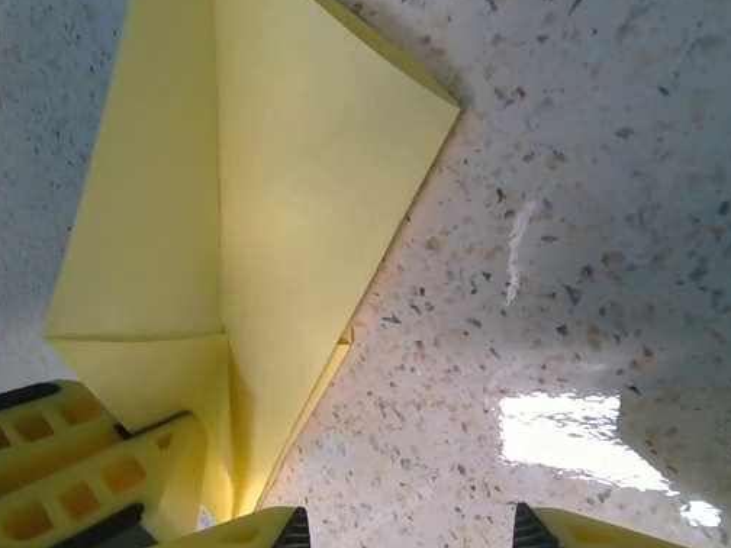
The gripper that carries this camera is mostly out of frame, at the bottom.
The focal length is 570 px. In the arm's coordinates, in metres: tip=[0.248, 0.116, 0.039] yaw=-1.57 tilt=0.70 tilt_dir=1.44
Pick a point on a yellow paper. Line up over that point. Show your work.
Yellow paper: at (271, 135)
Going straight down, the gripper lands at: (517, 444)
Error right in the image ≈ -0.063 m
Error up in the image ≈ 0.060 m
Image right, in the arm's axes = (cos(yaw), sin(yaw)) = (cos(-1.57), sin(-1.57)) = (0.001, -1.000)
Image up, in the arm's axes = (-sin(yaw), cos(yaw)) = (1.000, 0.001)
Move = error right · image right + error up · image up = -0.063 · (0.001, -1.000) + 0.060 · (1.000, 0.001) = (0.060, 0.063) m
Target = tip + move = (0.248, 0.116) + (0.060, 0.063) = (0.308, 0.179) m
Length of the move = √(0.060² + 0.063²) = 0.087 m
Lined up to begin with (within 0.02 m)? 0.087 ≥ 0.02, so no
